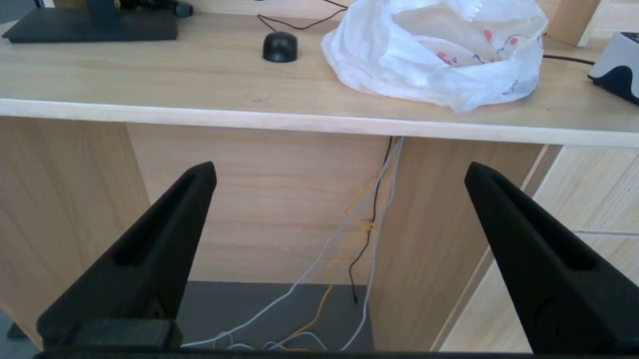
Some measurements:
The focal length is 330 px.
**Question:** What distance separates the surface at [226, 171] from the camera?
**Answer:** It's roughly 35.4 in from the lens.

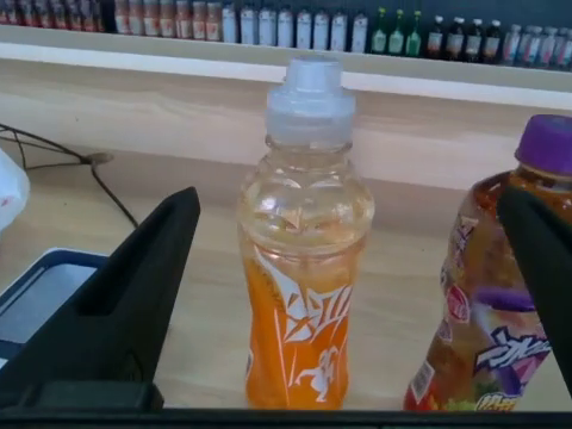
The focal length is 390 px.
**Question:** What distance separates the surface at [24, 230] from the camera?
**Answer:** It's roughly 17.8 in from the lens.

